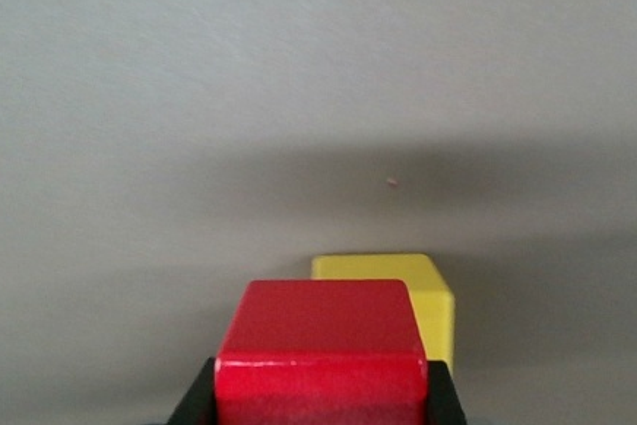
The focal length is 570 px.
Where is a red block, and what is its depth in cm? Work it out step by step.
Pixel: (322, 367)
Edge pixels: (216, 400), (424, 400)
Span in pixels = 424 - 216 = 208 px
Physical span ~ 4.9 cm
Depth = focal length * physical span / span in pixels = 570 * 4.9 / 208 = 13.4 cm
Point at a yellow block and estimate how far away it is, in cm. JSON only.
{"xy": [433, 300], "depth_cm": 20.8}
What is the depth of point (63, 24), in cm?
22.4
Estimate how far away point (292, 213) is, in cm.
24.3
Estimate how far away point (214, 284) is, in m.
0.246
